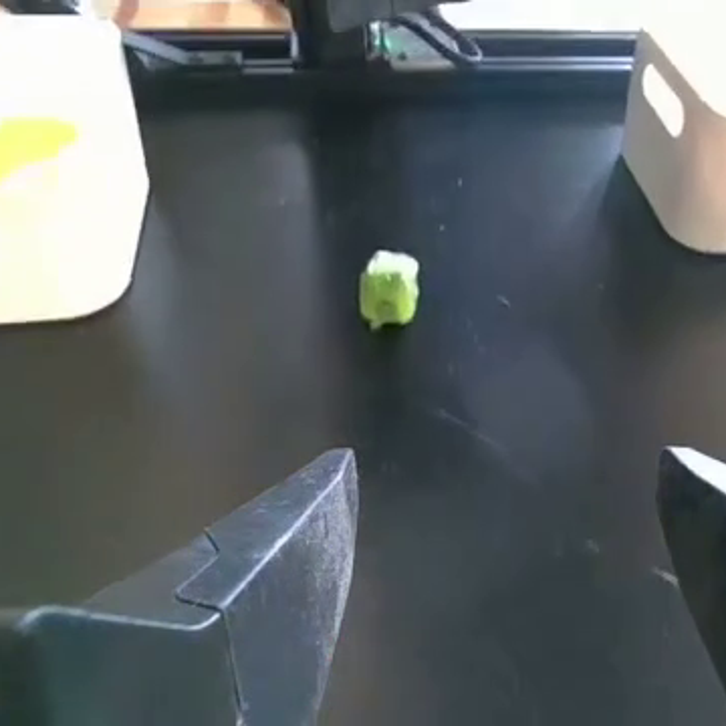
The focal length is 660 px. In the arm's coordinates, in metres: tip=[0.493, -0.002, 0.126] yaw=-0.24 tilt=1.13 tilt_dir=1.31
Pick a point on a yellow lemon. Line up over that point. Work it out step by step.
Yellow lemon: at (27, 140)
Where the gripper would land: (468, 709)
Offset right in the image ≈ -0.203 m
Offset up in the image ≈ 0.212 m
Image right, in the arm's axes = (cos(yaw), sin(yaw)) = (cos(-0.24), sin(-0.24)) = (0.971, -0.238)
Image up, in the arm's axes = (-sin(yaw), cos(yaw)) = (0.238, 0.971)
Move = offset right × image right + offset up × image up = -0.203 × (0.971, -0.238) + 0.212 × (0.238, 0.971) = (-0.147, 0.254) m
Goal = tip + move = (0.493, -0.002) + (-0.147, 0.254) = (0.346, 0.252) m
Length of the move = √((-0.147)² + 0.254²) = 0.293 m
Lined up before moving (within 0.02 m)? 0.293 ≥ 0.02, so no
